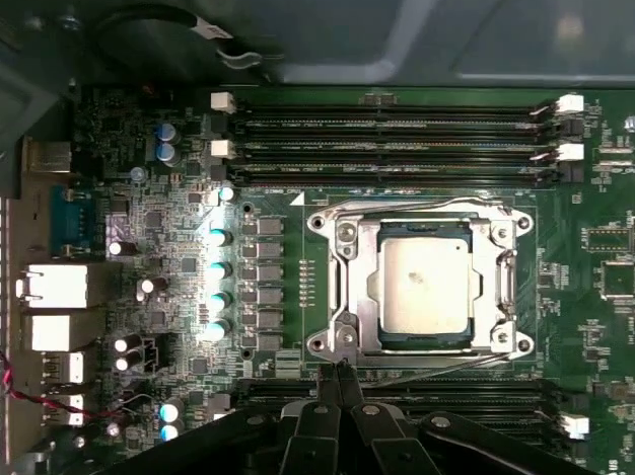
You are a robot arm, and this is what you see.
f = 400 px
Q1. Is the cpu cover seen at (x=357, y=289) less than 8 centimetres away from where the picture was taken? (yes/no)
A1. No.

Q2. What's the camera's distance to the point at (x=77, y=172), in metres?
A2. 0.165 metres.

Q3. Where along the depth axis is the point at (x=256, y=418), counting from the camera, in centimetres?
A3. 10.7 centimetres.

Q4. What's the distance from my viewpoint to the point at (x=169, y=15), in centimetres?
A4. 13.1 centimetres.

